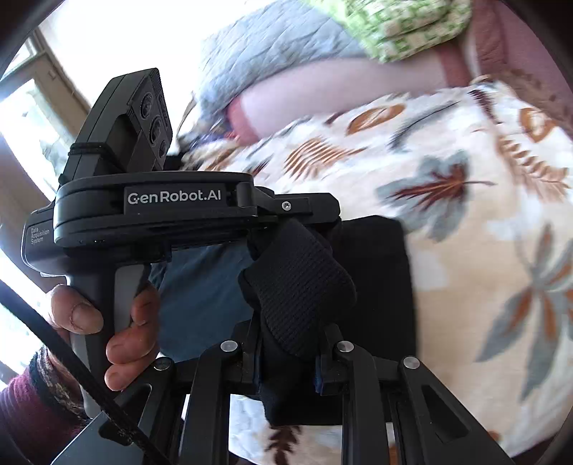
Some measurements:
### Estimate the true distance between the spot at pixel x=246, y=416 and the spot at x=304, y=286. Give it in millimeters. A rough figure will do. Answer in a sentence.
The vector from the spot at pixel x=246, y=416 to the spot at x=304, y=286 has a length of 160mm.

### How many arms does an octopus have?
An octopus has eight arms.

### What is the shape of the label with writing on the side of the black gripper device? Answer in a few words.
A long, thin rectangle

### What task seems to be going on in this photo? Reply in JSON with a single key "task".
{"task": "handling or folding dark clothing on a bed with a hand-held gripper"}

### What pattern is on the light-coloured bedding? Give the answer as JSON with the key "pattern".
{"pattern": "large leaves in brown, rust and grey"}

